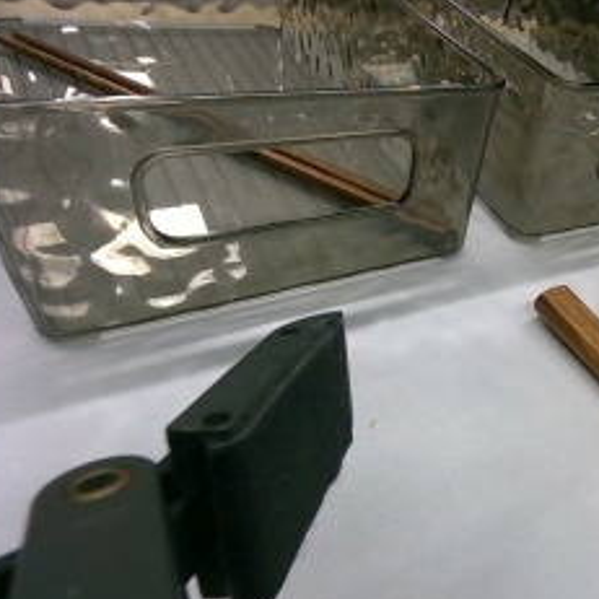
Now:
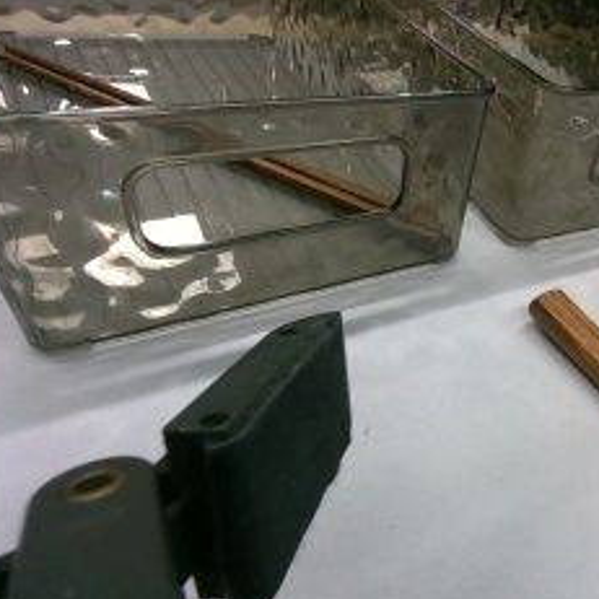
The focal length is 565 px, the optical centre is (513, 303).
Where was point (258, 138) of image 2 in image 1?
[266, 129]
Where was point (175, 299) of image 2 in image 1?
[182, 289]
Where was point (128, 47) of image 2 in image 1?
[135, 36]
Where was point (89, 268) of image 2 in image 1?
[97, 257]
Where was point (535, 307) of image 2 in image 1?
[540, 302]
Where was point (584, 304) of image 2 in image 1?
[590, 301]
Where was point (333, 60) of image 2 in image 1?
[340, 52]
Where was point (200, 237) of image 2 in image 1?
[208, 227]
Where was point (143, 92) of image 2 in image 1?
[150, 81]
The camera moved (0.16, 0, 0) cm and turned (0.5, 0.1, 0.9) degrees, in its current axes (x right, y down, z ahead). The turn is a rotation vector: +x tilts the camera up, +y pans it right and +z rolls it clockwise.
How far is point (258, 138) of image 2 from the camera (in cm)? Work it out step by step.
In image 1: (266, 129)
Lens distortion: small
Corrected for the turn = (266, 129) rotated by (-0.5, -0.1, -0.9) degrees = (263, 138)
Shift in x = 263 - 258 = 5 px, too small to triangulate
Depth ≈ 15.8 cm
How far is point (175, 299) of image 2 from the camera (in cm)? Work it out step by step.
In image 1: (182, 289)
Lens distortion: small
Corrected for the turn = (182, 289) rotated by (-0.5, -0.1, -0.9) degrees = (181, 299)
Shift in x = 181 - 175 = 6 px, too small to triangulate
Depth ≈ 17.7 cm
